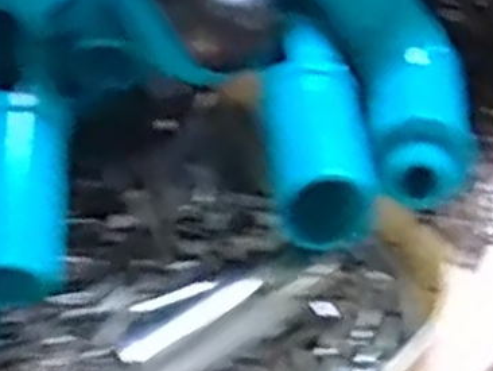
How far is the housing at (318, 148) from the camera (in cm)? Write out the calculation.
Endpoints: (294, 17), (345, 247)
Actual span ≈ 7.6 cm
Span in pixels = √((345 − 294)² + (247 − 17)²) = 236 px
Focal length ≈ 990 px
Distance from the camera = focal length × actual span ÷ span in pixels = 990 × 7.6 ÷ 236 = 31.9 cm
